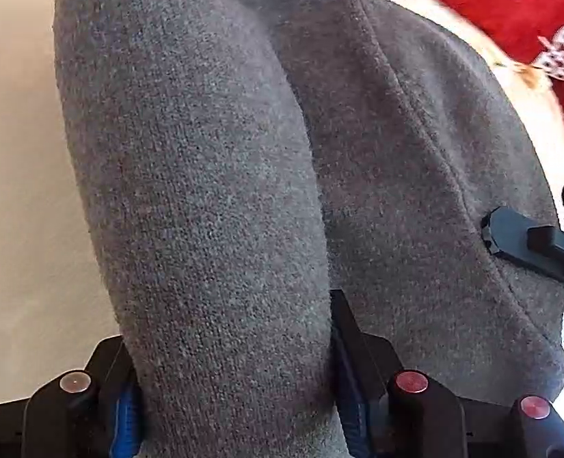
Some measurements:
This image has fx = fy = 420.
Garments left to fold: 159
Now find how far the spot at [190, 248] is from the small grey knit garment at [215, 171].
1.7 centimetres.
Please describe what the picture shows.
The picture shows a grey knit fabric item held between black gripper fingers with blue inner surfaces, above a pale surface, with a patch of red and white in the upper right corner.
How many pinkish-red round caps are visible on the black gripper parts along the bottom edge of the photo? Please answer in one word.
Two
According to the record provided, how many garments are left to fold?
There are 159 garments left to fold.
